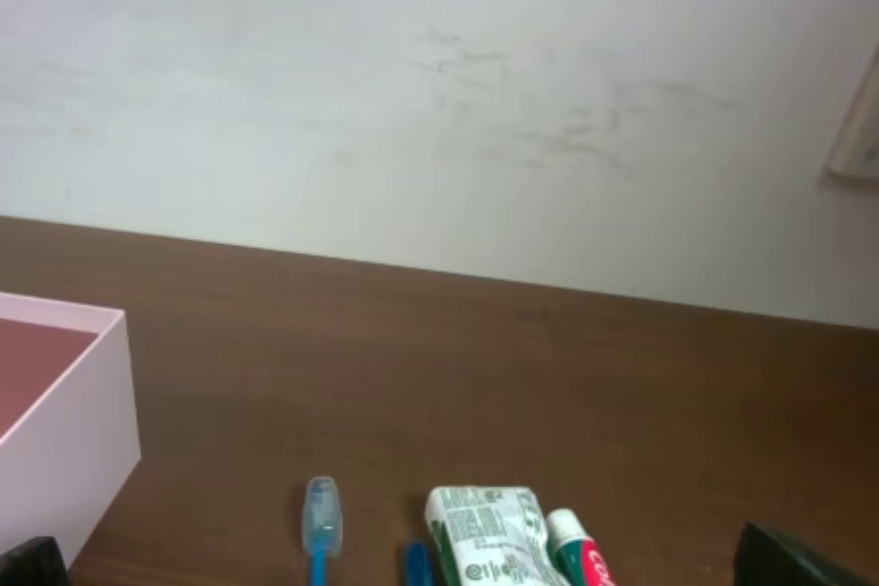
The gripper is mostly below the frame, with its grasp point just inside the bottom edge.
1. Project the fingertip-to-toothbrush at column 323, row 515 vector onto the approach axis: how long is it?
16.9 cm.
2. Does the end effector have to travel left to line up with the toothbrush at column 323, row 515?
Yes.
